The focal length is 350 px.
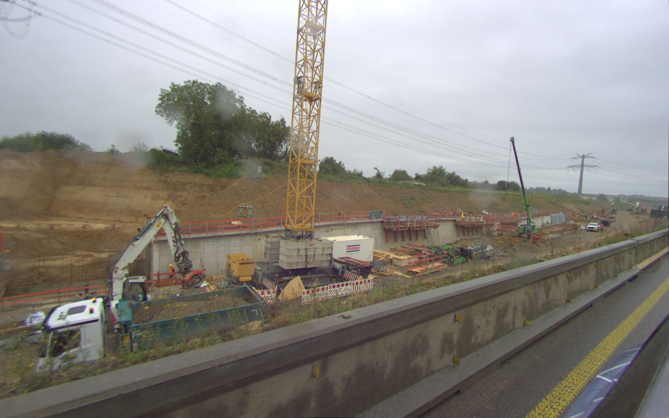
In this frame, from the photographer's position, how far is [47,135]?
212 feet

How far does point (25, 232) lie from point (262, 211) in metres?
25.6

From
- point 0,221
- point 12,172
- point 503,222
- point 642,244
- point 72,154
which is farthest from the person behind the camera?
point 503,222

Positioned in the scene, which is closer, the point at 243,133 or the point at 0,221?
the point at 0,221

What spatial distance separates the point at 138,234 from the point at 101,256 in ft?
73.5

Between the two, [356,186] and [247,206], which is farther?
[356,186]

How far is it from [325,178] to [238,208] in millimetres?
19803

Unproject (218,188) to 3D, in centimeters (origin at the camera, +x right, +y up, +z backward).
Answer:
(-1587, 222, -4940)

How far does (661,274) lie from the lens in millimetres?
7992

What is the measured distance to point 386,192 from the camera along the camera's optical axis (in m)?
62.8

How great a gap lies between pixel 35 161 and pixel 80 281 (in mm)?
25814

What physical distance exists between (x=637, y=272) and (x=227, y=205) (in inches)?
1487

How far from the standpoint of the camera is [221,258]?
34.1 m

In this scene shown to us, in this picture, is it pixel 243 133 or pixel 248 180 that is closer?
pixel 248 180

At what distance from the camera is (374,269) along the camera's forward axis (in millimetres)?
33399

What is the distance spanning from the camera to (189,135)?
5616 cm

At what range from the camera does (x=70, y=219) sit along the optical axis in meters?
43.3

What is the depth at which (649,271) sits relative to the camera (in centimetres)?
821

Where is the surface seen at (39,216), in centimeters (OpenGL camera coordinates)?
(-3617, -133, -4299)

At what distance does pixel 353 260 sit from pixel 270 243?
7574 millimetres

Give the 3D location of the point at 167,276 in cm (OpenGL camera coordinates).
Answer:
(-1453, -619, -3100)

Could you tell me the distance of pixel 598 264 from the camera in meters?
5.67

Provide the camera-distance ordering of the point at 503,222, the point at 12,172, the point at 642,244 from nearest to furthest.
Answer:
the point at 642,244 → the point at 12,172 → the point at 503,222
